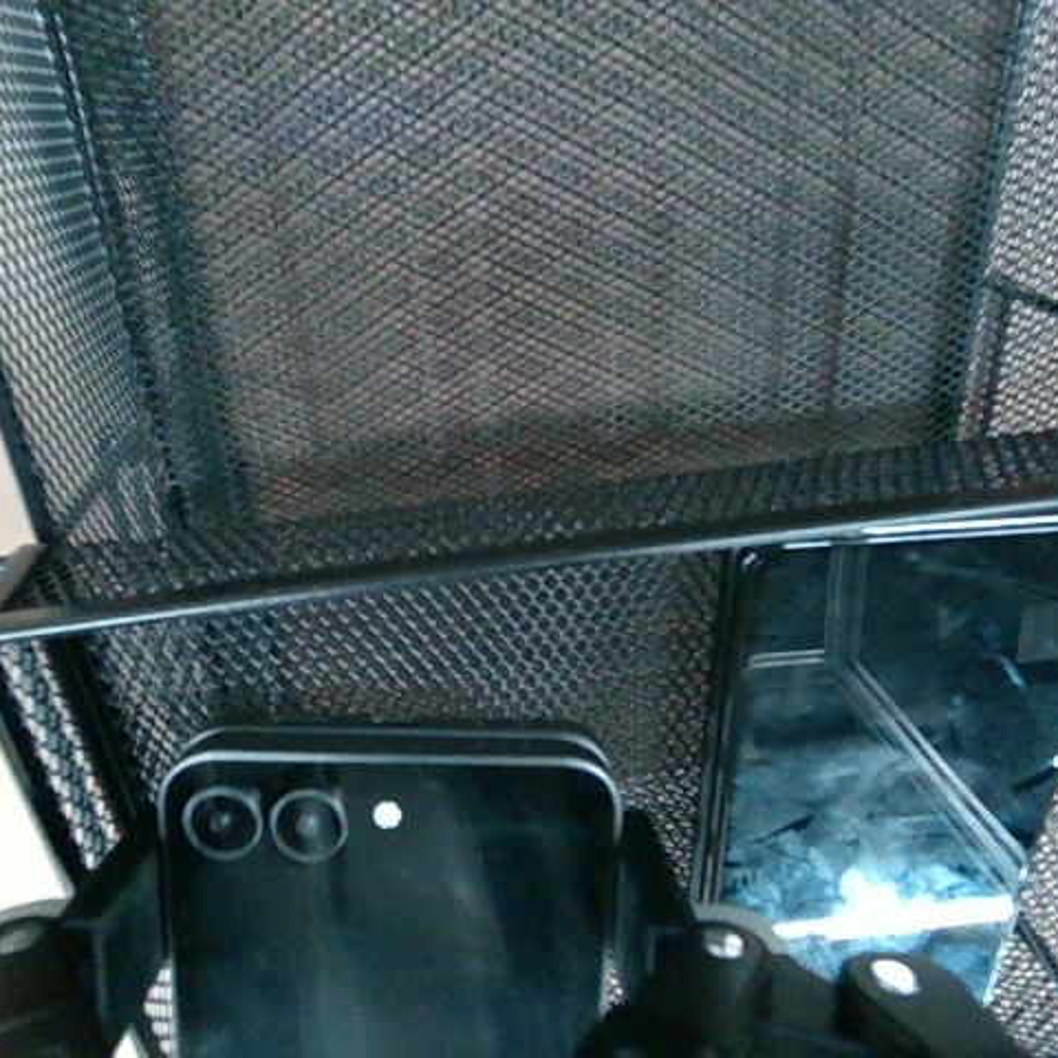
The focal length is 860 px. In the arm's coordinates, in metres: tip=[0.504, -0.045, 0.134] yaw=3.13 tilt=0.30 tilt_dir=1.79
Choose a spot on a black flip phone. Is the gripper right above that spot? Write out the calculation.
Black flip phone: pixel (391, 904)
Going straight down, the gripper lands at: (403, 843)
Gap right in the image: about -0.002 m
Gap up in the image: about 0.007 m (measured in the arm's xy plane; from this camera angle, the point appears below the landing spot)
Image right, in the arm's axes = (cos(yaw), sin(yaw)) = (cos(3.13), sin(3.13)) = (-1.000, 0.012)
Image up, in the arm's axes = (-sin(yaw), cos(yaw)) = (-0.012, -1.000)
Move = gap right * image right + gap up * image up = -0.002 * (-1.000, 0.012) + 0.007 * (-0.012, -1.000) = (0.002, -0.007) m
New position = tip + move = (0.504, -0.045) + (0.002, -0.007) = (0.506, -0.052) m
Distance to move = sqrt(0.002^2 + (-0.007)^2) = 0.007 m
Lined up (within 0.02 m)? 0.007 < 0.02, so yes
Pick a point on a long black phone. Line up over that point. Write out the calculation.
Long black phone: pixel (893, 750)
Going straight down, the gripper lands at: (403, 843)
Gap right in the image: about 0.094 m
Gap up in the image: about 0.016 m
Image right, in the arm's axes = (cos(yaw), sin(yaw)) = (cos(3.13), sin(3.13)) = (-1.000, 0.012)
Image up, in the arm's axes = (-sin(yaw), cos(yaw)) = (-0.012, -1.000)
Move = gap right * image right + gap up * image up = 0.094 * (-1.000, 0.012) + 0.016 * (-0.012, -1.000) = (-0.094, -0.015) m
New position = tip + move = (0.504, -0.045) + (-0.094, -0.015) = (0.410, -0.060) m
Distance to move = sqrt((-0.094)^2 + (-0.015)^2) = 0.095 m
Already lined up (within 0.02 m)? 0.095 >= 0.02, so no
